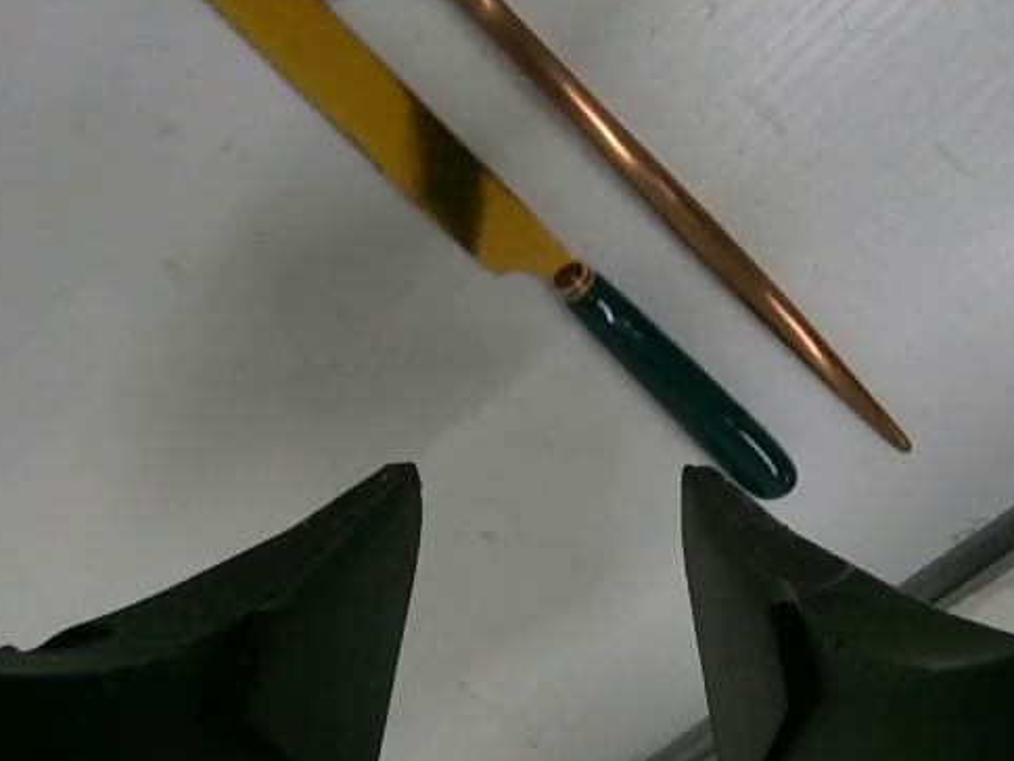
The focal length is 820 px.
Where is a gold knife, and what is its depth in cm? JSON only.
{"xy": [293, 30], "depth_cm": 13.4}
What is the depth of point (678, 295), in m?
0.18
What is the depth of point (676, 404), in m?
0.19
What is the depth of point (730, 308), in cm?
17.9
